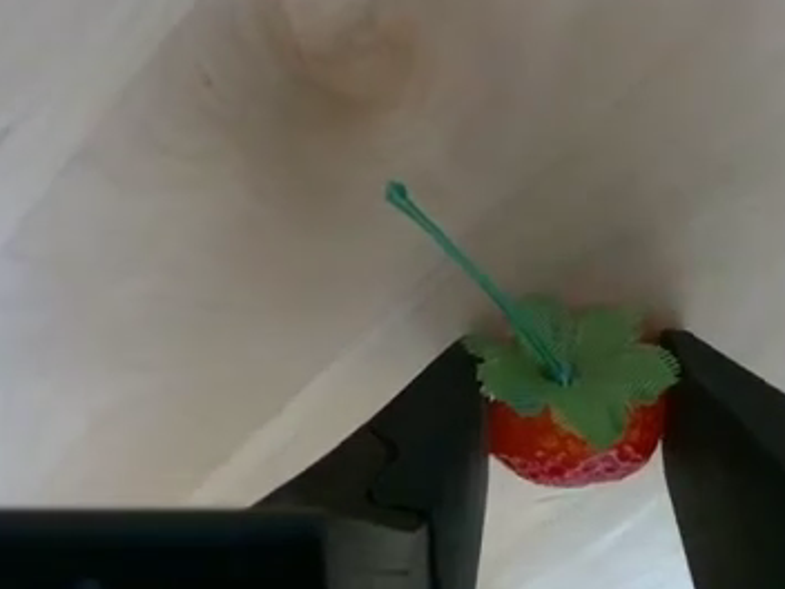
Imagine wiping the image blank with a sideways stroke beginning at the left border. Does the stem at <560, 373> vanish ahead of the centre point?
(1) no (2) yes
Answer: 1
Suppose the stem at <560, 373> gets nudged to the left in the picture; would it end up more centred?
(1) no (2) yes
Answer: 2
